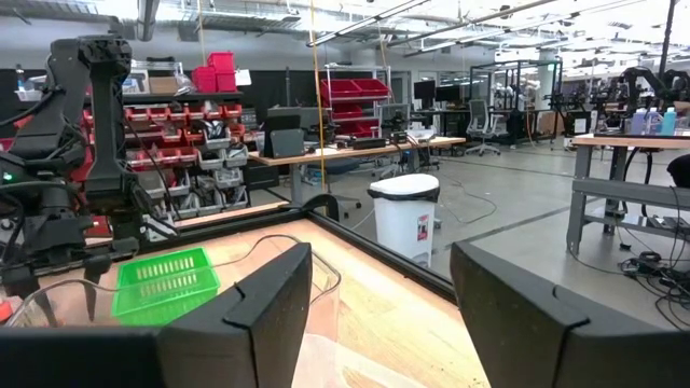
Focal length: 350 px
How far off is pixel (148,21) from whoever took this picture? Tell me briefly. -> 4.22 metres.
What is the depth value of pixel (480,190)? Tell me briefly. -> It's roughly 4.00 metres from the lens.
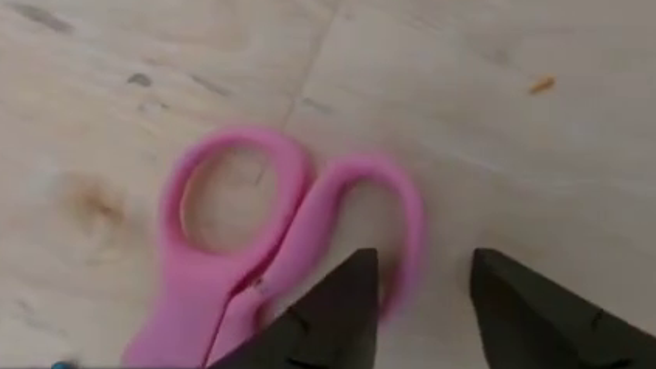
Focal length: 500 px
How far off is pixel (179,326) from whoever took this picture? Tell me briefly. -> 0.11 metres.
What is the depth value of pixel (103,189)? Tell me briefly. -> It's roughly 0.11 metres from the lens.
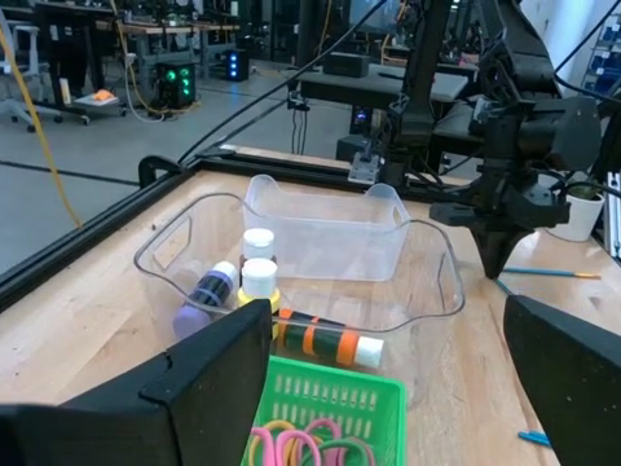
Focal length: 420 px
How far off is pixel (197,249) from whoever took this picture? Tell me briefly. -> 0.45 metres.
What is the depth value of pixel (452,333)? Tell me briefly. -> It's roughly 0.44 metres from the lens.
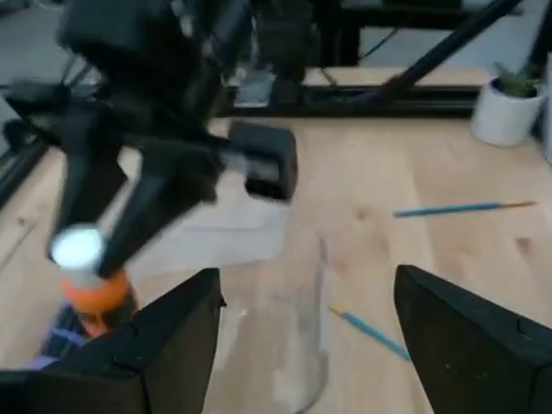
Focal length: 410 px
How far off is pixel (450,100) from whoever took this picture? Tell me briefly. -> 0.65 metres.
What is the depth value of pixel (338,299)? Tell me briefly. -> It's roughly 0.41 metres from the lens.
